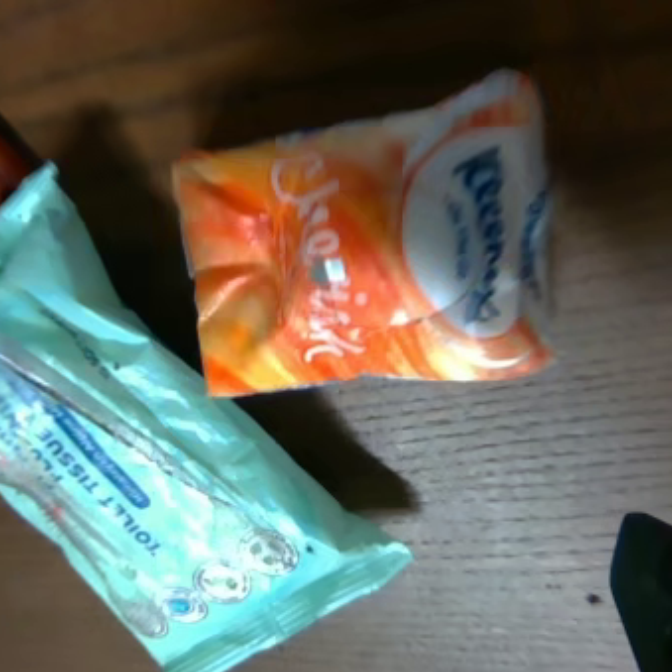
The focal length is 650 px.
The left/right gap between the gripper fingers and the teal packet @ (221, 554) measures 0.5 inches left.
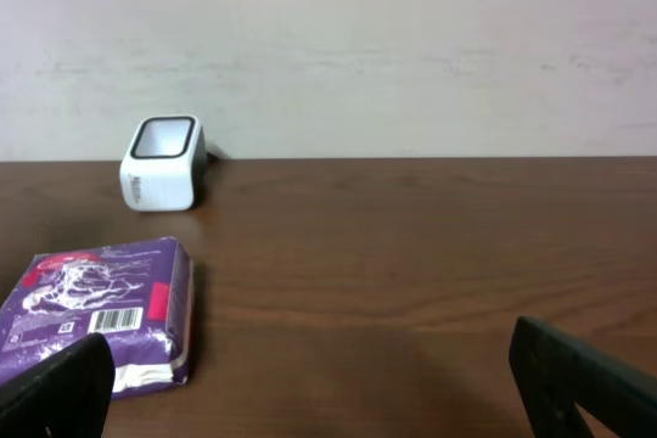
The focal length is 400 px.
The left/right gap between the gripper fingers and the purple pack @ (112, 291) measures 5.3 inches left.
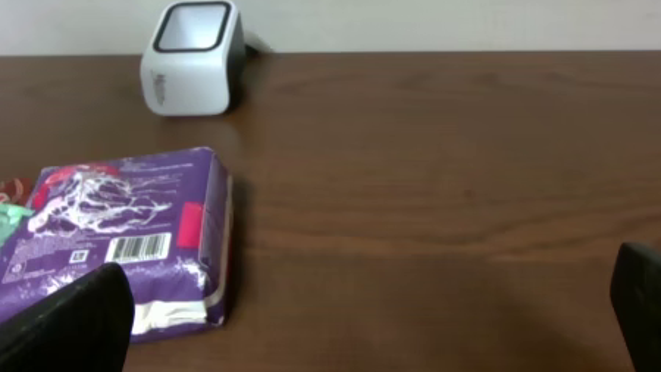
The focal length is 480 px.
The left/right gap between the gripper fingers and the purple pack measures 5.3 inches left.
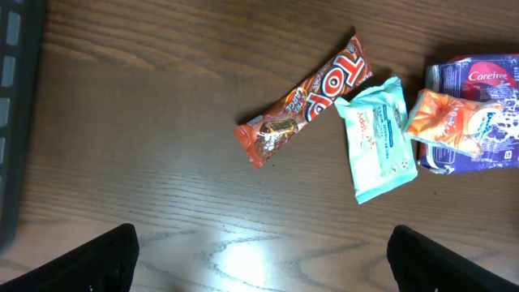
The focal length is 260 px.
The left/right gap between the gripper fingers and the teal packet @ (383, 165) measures 5.4 inches right.
